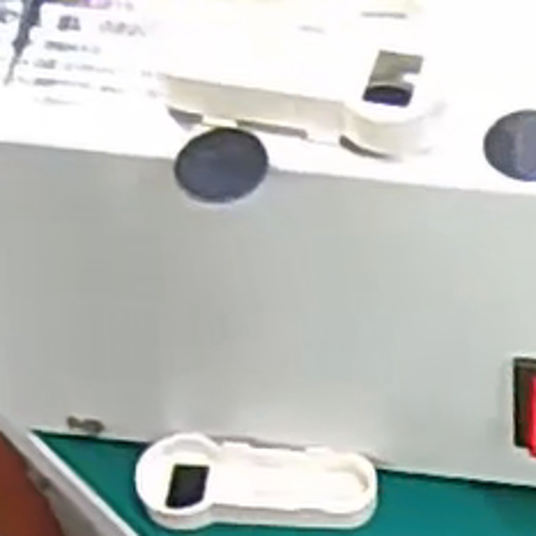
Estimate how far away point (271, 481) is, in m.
0.319
